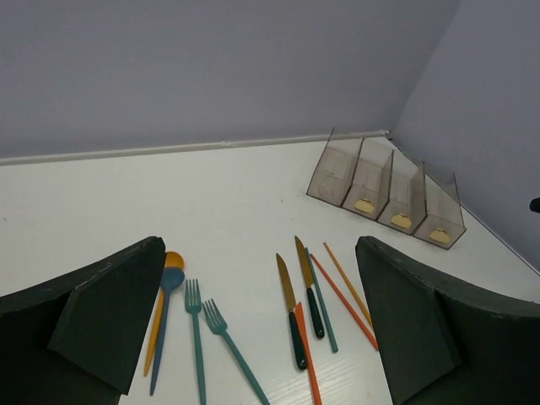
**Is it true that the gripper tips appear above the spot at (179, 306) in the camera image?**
yes

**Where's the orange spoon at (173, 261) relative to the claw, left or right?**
left

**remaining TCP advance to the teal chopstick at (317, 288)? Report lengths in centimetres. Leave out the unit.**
15

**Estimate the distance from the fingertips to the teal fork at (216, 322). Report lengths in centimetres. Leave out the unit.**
34

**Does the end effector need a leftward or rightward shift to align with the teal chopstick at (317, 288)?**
right

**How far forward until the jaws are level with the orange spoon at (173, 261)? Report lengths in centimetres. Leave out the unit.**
17

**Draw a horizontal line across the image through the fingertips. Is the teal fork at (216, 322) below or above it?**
below

